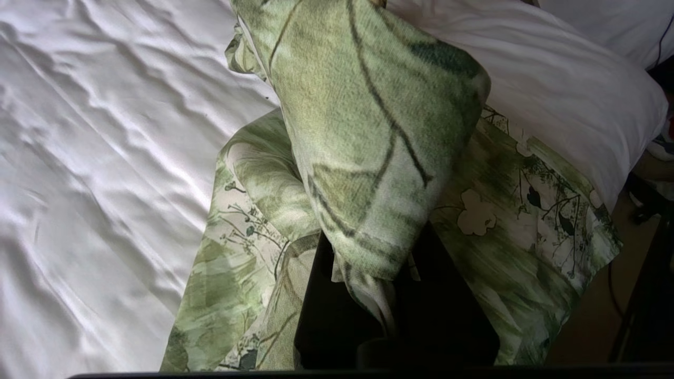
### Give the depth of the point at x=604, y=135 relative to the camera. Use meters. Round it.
Estimated at 0.41 meters.

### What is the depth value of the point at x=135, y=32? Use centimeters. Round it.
I'd estimate 38 centimeters.

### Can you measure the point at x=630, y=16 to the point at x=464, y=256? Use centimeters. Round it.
Close to 92 centimeters.

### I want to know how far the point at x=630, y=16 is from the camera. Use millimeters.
Around 814 millimeters.

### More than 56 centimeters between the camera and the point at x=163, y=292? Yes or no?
No.

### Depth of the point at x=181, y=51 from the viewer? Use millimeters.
About 381 millimeters from the camera.

